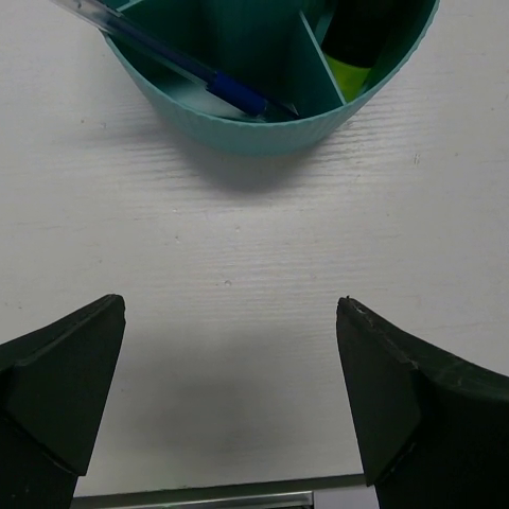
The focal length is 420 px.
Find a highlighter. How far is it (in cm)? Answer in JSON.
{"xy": [361, 25], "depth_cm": 18.7}
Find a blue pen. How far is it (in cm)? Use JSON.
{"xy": [222, 85], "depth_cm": 18.9}
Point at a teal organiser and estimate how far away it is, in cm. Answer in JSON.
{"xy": [264, 41], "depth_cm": 18.2}
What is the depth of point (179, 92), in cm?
25.3
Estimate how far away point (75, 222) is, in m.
0.26
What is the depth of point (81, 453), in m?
0.11
